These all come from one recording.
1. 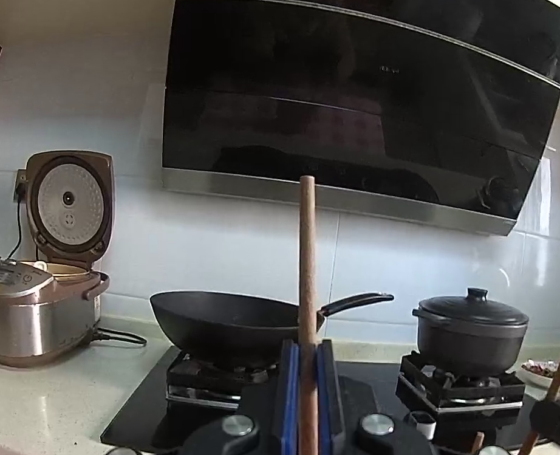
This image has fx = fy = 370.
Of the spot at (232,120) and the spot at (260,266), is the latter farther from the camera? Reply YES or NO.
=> YES
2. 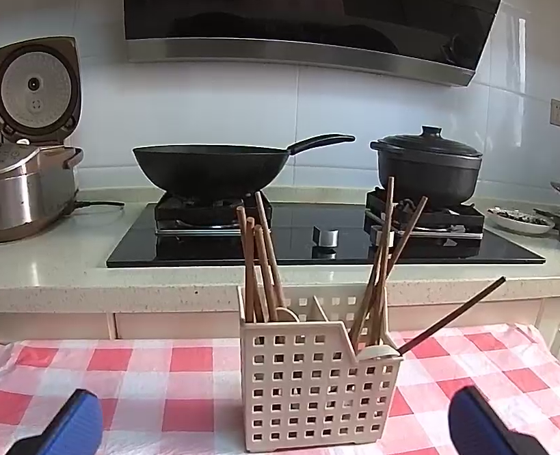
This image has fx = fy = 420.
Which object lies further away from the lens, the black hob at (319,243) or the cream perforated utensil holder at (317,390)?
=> black hob
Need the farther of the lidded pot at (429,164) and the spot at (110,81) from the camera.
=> spot at (110,81)
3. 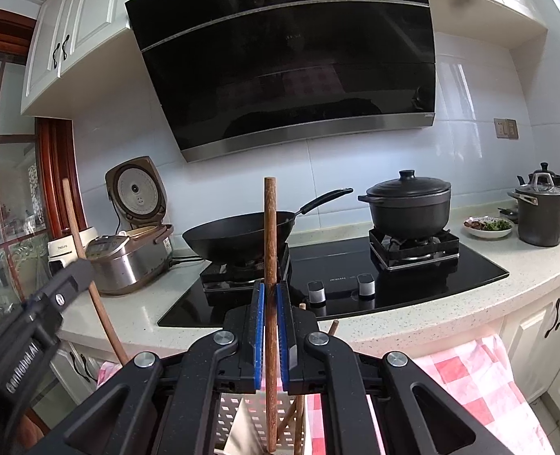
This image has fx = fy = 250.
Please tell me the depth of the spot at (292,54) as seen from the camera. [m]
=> 0.599
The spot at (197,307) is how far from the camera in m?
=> 0.548
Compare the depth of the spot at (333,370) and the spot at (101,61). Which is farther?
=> spot at (101,61)
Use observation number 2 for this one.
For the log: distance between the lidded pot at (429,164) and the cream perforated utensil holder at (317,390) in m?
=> 0.573
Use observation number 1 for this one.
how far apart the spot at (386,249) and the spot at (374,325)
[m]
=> 0.206
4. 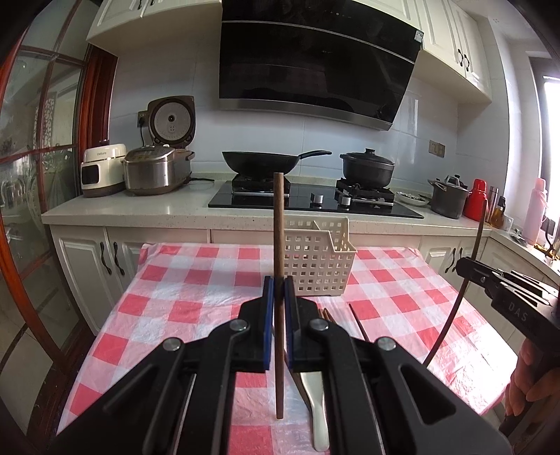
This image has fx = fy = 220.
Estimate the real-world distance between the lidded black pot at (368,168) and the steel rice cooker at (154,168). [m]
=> 0.820
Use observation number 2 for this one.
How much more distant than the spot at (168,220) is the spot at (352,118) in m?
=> 0.386
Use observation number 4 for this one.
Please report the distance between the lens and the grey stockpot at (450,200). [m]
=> 0.782
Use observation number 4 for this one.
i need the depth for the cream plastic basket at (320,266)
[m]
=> 0.396
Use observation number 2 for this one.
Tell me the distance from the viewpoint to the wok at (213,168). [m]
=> 0.710
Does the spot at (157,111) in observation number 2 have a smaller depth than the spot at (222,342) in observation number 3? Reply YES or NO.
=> NO
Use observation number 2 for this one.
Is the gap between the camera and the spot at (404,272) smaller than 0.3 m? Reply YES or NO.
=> NO
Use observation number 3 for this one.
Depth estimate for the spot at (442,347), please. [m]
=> 0.365
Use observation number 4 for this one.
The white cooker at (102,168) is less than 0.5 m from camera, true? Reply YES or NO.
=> NO
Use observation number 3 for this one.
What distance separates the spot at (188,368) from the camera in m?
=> 0.062
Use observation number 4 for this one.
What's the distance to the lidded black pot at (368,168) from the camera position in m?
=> 0.783
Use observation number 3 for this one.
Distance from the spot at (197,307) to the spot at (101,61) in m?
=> 0.909
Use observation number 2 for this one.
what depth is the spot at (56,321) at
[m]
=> 0.540
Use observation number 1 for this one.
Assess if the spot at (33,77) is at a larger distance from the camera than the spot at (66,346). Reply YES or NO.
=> YES
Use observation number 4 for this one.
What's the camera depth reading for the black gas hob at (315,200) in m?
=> 0.695
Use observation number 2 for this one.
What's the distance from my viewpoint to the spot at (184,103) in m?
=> 1.052
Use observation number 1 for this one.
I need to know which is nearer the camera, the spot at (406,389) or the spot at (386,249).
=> spot at (406,389)
